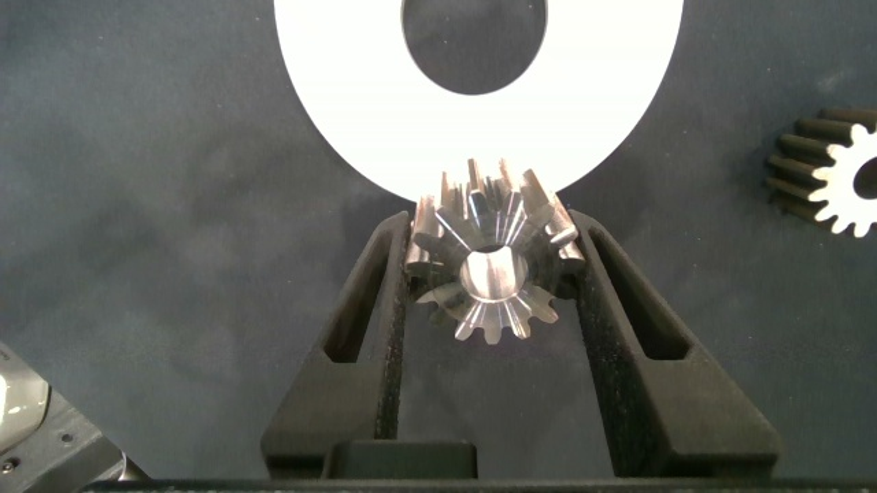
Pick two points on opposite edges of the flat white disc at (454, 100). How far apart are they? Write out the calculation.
Real span ~ 12.7 cm
Edge pixels: (300, 100), (650, 100)
Apparent span = 650 - 300 = 350 px
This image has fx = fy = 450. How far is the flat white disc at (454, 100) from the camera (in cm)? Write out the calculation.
Depth = focal length * real span / apparent span = 450 * 12.7 / 350 = 16.3 cm
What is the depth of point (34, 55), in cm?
17.2
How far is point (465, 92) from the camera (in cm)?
16.3
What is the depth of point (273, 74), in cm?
16.8
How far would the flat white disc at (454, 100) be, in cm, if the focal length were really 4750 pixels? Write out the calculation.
Depth = focal length * real span / apparent span = 4750 * 12.7 / 350 = 172.4 cm
